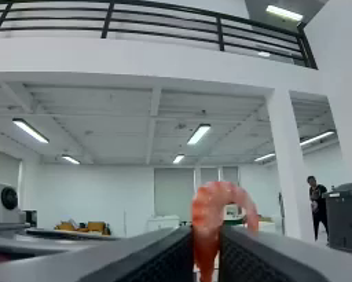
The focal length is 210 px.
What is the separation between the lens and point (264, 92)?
2360 millimetres

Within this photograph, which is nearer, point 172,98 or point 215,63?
point 215,63

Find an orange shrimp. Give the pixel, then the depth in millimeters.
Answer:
(213, 226), 110 millimeters

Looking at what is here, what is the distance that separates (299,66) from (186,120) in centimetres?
205.0

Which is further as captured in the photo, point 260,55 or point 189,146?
point 189,146

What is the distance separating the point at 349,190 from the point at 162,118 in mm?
2677

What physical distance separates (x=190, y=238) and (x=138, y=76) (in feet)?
6.888

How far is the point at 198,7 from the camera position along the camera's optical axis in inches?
107.97

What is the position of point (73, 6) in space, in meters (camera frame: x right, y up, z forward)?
(-1.404, 1.720, 2.321)

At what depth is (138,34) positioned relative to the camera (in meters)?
2.390

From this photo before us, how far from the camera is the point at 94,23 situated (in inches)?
90.77

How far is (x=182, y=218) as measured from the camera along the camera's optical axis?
21.039 ft

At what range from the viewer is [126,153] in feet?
18.049

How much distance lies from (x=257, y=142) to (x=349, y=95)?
3.243 meters

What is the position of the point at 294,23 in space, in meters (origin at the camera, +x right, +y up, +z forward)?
(3.231, 3.242, 4.604)

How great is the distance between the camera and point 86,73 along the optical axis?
1.966 m

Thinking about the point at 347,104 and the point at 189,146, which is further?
the point at 189,146

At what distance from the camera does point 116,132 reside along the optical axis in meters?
4.112
